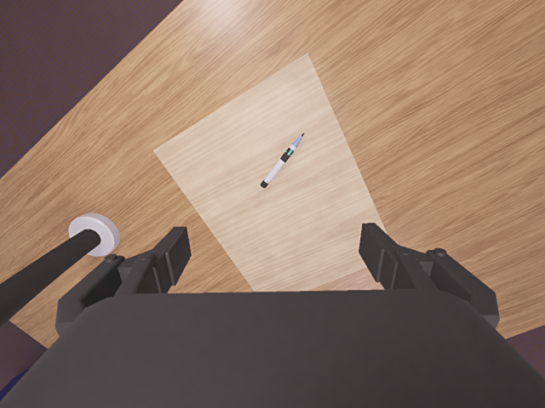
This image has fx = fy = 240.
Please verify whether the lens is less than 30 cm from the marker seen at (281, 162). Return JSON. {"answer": false}
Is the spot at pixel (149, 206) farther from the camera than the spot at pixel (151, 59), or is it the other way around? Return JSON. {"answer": "spot at pixel (149, 206)"}
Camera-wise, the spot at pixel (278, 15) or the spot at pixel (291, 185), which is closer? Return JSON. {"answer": "spot at pixel (278, 15)"}
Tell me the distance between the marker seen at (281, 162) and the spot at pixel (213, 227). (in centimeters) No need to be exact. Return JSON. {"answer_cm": 19}
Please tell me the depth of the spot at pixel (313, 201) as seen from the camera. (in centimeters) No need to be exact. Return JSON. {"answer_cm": 45}
